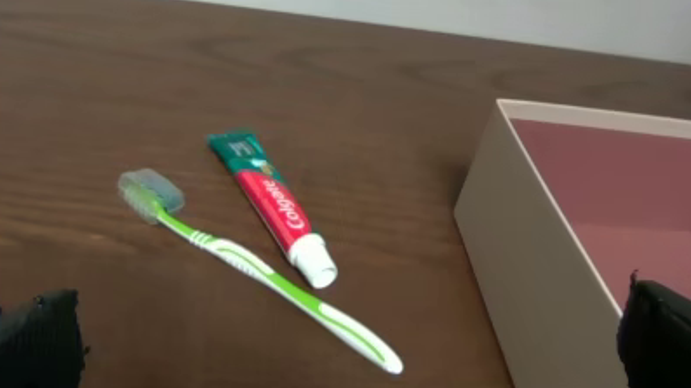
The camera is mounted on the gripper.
Seen from the wrist camera, if the arm fetches the toothpaste and brings it back to the gripper's starting point, is the trip back a move to the left? -> no
To tap the toothpaste on the edge farthest from the gripper, which edge should the gripper aim for, left or right as seen by the camera? -> left
